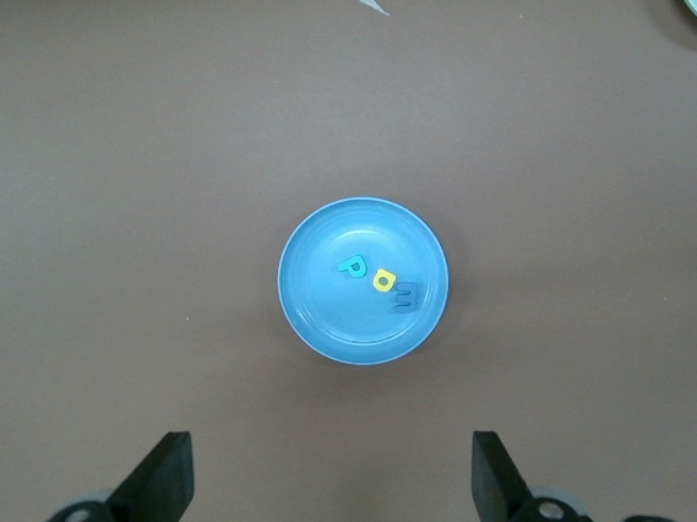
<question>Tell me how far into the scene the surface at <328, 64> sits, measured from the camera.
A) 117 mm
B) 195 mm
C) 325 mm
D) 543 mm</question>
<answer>D) 543 mm</answer>
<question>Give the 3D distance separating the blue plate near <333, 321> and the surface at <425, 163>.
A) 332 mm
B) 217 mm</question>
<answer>B) 217 mm</answer>
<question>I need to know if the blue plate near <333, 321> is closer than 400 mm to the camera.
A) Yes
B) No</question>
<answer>B) No</answer>
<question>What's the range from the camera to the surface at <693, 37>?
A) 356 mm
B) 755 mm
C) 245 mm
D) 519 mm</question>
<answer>D) 519 mm</answer>
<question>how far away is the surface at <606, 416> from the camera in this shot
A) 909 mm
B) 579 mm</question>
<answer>B) 579 mm</answer>
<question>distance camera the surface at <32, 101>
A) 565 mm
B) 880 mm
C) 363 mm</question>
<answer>A) 565 mm</answer>
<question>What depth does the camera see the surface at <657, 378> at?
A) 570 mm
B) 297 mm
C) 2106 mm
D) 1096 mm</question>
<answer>A) 570 mm</answer>
